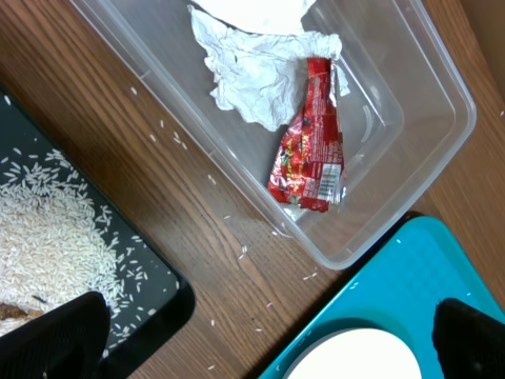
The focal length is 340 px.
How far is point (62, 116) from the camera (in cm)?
26.6
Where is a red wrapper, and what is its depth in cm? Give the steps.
Position in the image: (307, 172)
Edge pixels: (299, 204), (332, 85)
Size in pixels = √((332 − 299)² + (204 − 85)²) = 123 px
Physical size ≈ 10.7 cm
Distance from the camera = focal length × physical size / size in pixels = 340 × 10.7 / 123 = 29.6 cm
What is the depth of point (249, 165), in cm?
31.3
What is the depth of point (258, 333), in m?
0.339
